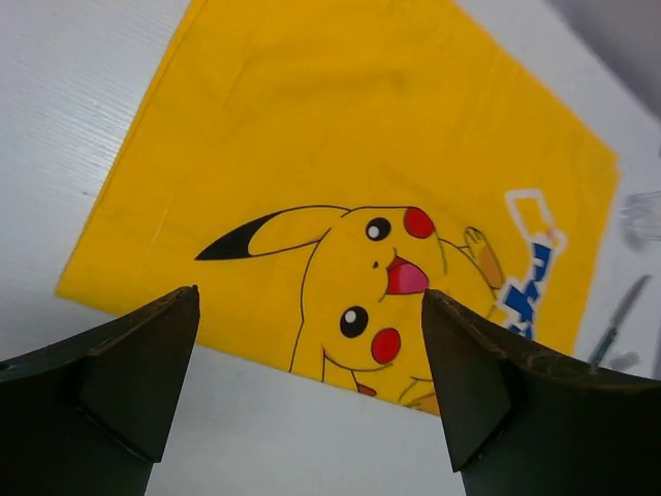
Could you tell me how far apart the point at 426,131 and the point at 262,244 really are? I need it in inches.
7.7 inches

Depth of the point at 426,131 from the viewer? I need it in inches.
15.4 inches

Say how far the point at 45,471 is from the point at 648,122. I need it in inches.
30.0 inches

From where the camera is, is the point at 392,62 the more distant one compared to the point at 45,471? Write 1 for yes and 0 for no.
1

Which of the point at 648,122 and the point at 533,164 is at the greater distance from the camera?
the point at 648,122

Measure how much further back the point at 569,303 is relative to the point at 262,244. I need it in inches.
7.4 inches

